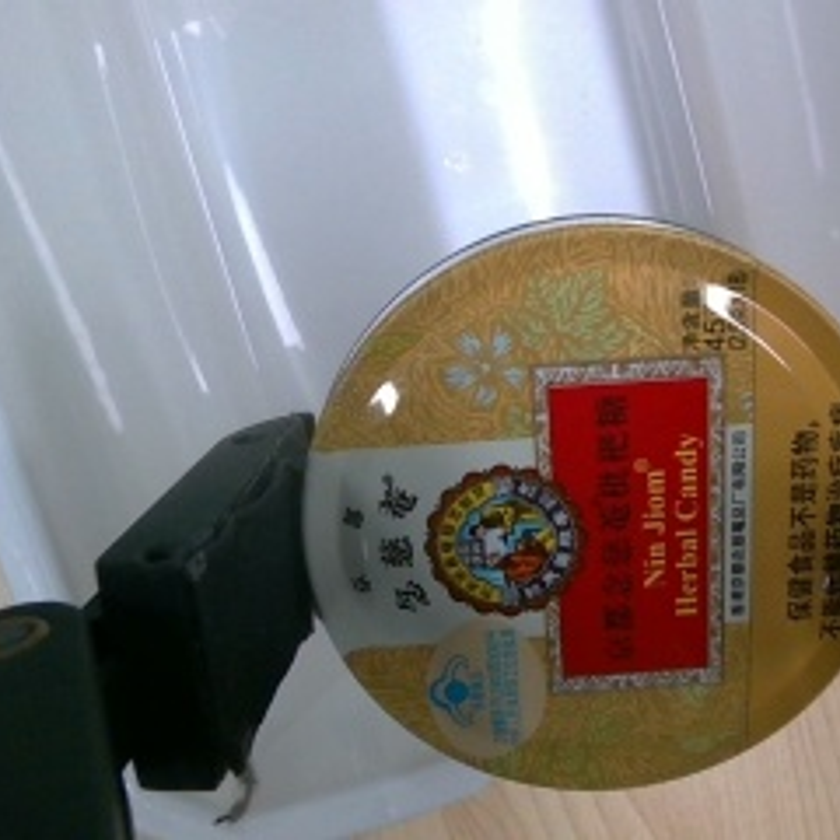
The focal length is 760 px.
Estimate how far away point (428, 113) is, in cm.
22.8
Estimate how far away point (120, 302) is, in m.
0.219
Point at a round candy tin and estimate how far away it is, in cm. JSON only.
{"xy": [607, 481], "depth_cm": 7.9}
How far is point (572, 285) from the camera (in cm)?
7.6
